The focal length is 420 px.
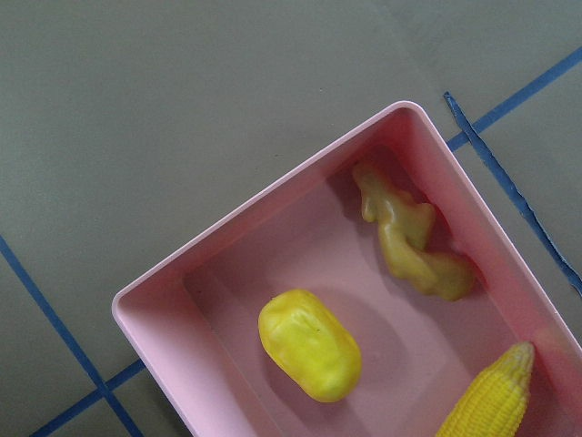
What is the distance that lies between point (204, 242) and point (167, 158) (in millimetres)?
125

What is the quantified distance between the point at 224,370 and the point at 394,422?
15.7cm

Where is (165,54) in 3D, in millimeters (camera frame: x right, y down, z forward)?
(-112, -148, 376)

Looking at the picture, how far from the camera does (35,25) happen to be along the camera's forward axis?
386 millimetres

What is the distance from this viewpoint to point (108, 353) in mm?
398

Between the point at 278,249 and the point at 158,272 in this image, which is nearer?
the point at 158,272

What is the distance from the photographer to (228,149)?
0.38 m

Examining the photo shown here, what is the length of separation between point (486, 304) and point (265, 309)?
187 millimetres

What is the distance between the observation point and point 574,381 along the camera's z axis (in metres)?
0.30

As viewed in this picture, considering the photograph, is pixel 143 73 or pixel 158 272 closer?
pixel 158 272

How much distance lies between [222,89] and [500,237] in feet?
0.83

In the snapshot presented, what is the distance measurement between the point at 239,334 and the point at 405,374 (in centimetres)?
15.0

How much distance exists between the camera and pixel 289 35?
365mm

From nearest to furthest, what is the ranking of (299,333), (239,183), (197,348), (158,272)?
(158,272), (299,333), (197,348), (239,183)

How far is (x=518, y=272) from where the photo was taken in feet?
0.88

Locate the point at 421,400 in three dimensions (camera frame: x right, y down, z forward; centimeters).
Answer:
(11.3, 15.6, 36.8)

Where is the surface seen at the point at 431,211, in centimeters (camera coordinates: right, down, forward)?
(11.1, -0.7, 33.6)

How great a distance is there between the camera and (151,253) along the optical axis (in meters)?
0.39

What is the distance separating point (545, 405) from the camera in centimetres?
35.4

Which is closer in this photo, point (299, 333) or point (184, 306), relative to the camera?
point (299, 333)

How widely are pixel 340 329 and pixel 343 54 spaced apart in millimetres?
230

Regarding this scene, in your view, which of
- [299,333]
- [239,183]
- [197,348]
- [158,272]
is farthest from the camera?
[239,183]

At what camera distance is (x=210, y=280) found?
1.251 feet
